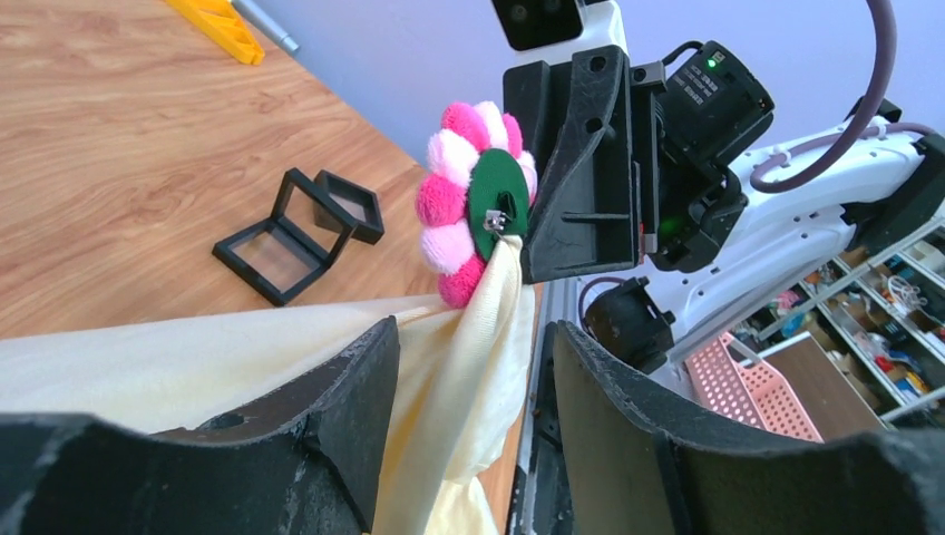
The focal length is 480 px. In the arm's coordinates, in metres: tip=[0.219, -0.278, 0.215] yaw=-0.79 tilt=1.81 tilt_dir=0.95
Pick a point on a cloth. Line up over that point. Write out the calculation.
Cloth: at (460, 385)
Going straight down, the gripper lands at: (476, 328)
Error right in the picture ~ 0.004 m
Error up in the picture ~ -0.010 m
Picture right, in the arm's axes = (cos(yaw), sin(yaw)) = (cos(-0.79), sin(-0.79)) = (0.704, -0.710)
Picture up, in the arm's axes = (-sin(yaw), cos(yaw)) = (0.710, 0.704)
Move = error right * picture right + error up * picture up = 0.004 * (0.704, -0.710) + (-0.010) * (0.710, 0.704) = (-0.004, -0.010) m
Target = tip + move = (0.219, -0.278) + (-0.004, -0.010) = (0.215, -0.288) m
Distance to move = sqrt((-0.004)**2 + (-0.010)**2) = 0.011 m
Lined up already (within 0.02 m)? 0.011 < 0.02, so yes
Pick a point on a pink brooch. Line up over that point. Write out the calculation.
Pink brooch: at (480, 130)
Going straight down, the gripper lands at: (476, 328)
Error right in the picture ~ -0.029 m
Error up in the picture ~ 0.033 m
Picture right, in the arm's axes = (cos(yaw), sin(yaw)) = (cos(-0.79), sin(-0.79)) = (0.704, -0.710)
Picture up, in the arm's axes = (-sin(yaw), cos(yaw)) = (0.710, 0.704)
Move = error right * picture right + error up * picture up = -0.029 * (0.704, -0.710) + 0.033 * (0.710, 0.704) = (0.003, 0.044) m
Target = tip + move = (0.219, -0.278) + (0.003, 0.044) = (0.222, -0.234) m
Distance to move = sqrt(0.003**2 + 0.044**2) = 0.044 m
Lined up already (within 0.02 m)? 0.044 >= 0.02, so no
